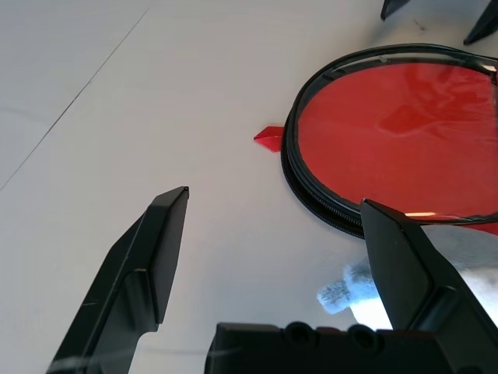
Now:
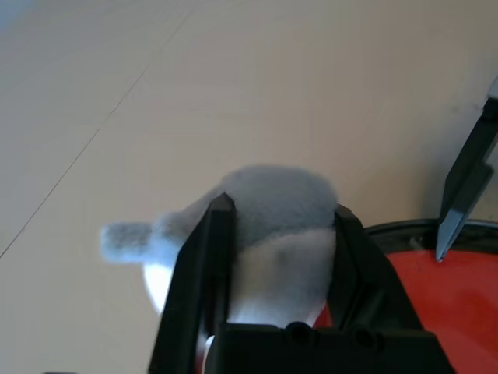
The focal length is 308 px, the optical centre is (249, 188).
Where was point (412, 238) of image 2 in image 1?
[391, 59]
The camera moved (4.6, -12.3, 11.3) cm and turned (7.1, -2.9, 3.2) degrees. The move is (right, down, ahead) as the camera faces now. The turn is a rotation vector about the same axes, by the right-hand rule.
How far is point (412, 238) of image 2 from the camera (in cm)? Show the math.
Match in image 1: (391, 59)
Lens distortion: small
Corrected for the turn = (391, 59) rotated by (-7.1, 2.9, -3.2) degrees = (397, 92)
Disparity in y = 92 - 238 = -146 px
Pixels from centre = 92 - 188 = -96 px
Depth = (focal length * move down - pixels from centre * move ahead) / disparity = (308 * (-12.3) - (-96) * 11.3) / (-146) = (-3788.4 - (-1084.8)) / (-146) = -2703.6 / (-146) = 18.5 cm
